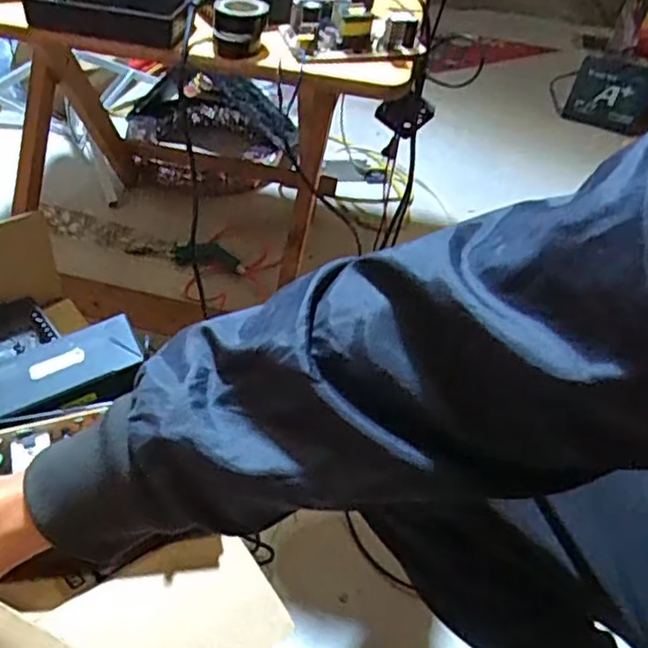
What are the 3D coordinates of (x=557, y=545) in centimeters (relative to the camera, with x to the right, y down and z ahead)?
(15.1, 14.5, 46.2)

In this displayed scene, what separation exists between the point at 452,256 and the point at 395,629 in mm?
644

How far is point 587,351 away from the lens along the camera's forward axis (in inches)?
9.44

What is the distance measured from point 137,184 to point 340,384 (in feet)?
3.69

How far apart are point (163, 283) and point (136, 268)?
60 millimetres

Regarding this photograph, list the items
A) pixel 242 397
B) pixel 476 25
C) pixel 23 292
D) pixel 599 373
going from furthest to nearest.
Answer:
pixel 476 25
pixel 23 292
pixel 242 397
pixel 599 373

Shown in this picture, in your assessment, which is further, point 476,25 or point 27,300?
point 476,25

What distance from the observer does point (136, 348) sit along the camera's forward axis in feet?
1.94

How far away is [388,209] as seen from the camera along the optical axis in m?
1.39

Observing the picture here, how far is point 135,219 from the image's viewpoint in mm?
1265

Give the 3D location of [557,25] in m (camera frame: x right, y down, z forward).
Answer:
(0.722, -0.941, 2.196)

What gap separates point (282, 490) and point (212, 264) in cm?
91.2

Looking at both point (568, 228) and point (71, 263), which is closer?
point (568, 228)

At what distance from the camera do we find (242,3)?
1.920 feet

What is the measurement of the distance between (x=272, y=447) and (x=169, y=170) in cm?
110.9

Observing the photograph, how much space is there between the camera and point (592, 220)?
0.24 m

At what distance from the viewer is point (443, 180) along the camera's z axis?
4.914 feet

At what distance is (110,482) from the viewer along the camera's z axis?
322mm

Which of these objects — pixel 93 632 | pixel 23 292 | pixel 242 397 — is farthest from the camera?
pixel 23 292

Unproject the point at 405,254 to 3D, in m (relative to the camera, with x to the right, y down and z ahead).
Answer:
(0.035, -0.031, 0.301)

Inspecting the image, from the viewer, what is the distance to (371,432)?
294 mm

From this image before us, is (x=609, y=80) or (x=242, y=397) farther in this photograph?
(x=609, y=80)

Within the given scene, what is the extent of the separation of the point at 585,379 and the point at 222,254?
99.8cm
